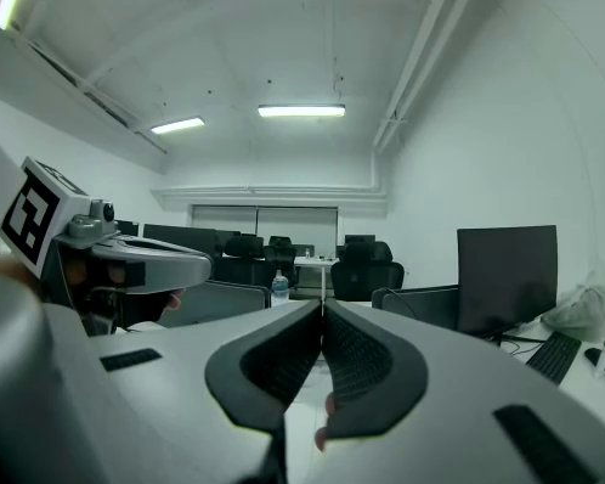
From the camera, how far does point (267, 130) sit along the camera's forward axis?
325.4cm

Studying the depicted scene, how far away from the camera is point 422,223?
202.2cm

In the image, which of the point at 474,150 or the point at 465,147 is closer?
the point at 474,150

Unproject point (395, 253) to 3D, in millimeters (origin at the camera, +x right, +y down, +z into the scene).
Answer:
(1630, 244, 3003)

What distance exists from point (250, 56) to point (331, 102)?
1.407m

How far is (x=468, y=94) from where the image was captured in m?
0.853

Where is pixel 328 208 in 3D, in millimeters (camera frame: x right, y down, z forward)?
(538, -691, 3725)

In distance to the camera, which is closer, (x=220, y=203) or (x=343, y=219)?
(x=343, y=219)

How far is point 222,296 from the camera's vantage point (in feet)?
2.182

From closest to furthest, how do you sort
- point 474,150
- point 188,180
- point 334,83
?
point 474,150 < point 334,83 < point 188,180

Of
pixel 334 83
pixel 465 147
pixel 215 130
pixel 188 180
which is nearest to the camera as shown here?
pixel 465 147

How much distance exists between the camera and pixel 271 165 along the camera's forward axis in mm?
3435

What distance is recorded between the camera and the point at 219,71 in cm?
189.2

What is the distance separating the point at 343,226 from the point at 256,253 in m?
2.526

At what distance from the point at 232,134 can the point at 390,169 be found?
3.394 m

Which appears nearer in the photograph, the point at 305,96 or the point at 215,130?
the point at 305,96

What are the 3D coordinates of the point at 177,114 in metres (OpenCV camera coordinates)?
(-2.608, -2.395, 2.826)

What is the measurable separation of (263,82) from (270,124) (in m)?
0.971

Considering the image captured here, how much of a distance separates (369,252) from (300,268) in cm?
219.0

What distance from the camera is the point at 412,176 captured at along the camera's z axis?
2.200 m

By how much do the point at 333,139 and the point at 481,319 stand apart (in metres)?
3.610

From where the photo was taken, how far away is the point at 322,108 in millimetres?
1948

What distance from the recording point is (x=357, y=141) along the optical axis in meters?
3.115
